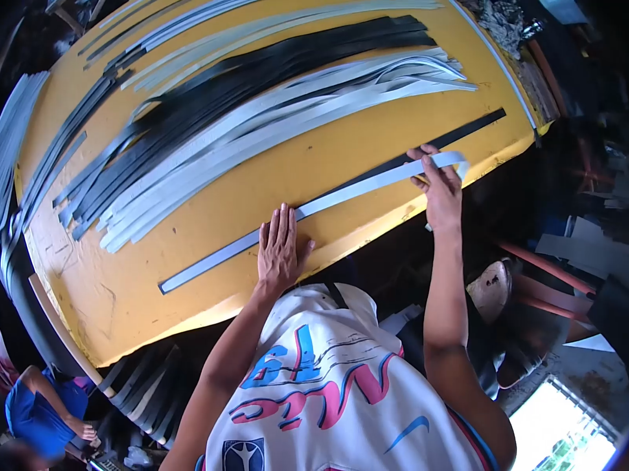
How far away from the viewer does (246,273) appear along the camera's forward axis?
52.2cm

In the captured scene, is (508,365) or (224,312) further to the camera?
(508,365)

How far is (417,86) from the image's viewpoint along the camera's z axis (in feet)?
1.671

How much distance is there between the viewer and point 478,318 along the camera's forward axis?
0.842 metres

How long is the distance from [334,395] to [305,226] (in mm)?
352

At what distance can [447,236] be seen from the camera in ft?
1.162

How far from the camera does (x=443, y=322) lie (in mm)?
350

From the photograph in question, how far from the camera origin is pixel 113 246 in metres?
0.455

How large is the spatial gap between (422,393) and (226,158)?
532 mm

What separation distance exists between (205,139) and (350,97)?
0.331m

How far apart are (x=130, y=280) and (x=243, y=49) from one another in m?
0.646

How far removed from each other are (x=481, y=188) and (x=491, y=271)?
25.28 inches

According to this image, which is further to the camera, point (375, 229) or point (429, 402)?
point (375, 229)

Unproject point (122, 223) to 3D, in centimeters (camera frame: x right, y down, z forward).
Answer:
(-46.2, -3.8, 45.0)

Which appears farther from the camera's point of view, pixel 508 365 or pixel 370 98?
pixel 508 365

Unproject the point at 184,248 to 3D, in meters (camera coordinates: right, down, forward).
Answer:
(-0.298, 0.028, 0.497)

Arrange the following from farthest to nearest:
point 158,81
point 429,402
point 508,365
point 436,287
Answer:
point 508,365
point 158,81
point 436,287
point 429,402

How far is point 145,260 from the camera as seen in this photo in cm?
48.0

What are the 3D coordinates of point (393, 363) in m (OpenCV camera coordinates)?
(0.109, 0.170, 0.280)

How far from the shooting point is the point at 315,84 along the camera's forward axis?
1.540 feet

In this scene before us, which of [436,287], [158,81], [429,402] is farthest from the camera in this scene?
[158,81]

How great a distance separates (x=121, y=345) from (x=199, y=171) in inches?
22.13

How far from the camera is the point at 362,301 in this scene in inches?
21.22
